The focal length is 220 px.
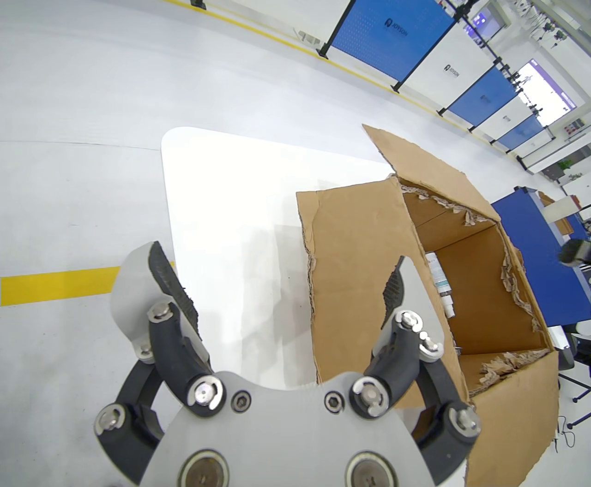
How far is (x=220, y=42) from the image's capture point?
5.701 feet

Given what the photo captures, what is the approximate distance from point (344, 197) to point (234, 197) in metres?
0.16

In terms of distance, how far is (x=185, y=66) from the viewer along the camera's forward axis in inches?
56.45

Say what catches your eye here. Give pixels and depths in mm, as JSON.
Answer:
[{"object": "box", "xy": [351, 258], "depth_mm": 224}]

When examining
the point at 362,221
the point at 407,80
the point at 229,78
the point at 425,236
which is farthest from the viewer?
the point at 407,80

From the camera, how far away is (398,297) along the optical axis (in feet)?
0.32

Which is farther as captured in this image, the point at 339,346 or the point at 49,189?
the point at 49,189

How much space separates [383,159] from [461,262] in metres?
2.05

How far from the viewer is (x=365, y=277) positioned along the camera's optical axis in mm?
213

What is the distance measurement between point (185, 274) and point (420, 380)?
0.793ft

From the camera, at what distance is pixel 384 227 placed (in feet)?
0.75

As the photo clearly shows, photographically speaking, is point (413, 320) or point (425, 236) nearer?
point (413, 320)

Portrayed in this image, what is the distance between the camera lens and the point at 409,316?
85 millimetres

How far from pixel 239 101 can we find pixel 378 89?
249.3 centimetres

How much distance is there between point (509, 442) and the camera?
0.607 feet

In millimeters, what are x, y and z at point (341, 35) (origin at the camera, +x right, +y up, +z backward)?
(639, 2498, -2447)

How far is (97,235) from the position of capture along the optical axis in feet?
2.67

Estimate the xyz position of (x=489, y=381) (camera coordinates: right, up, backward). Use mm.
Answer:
(209, -138, -211)
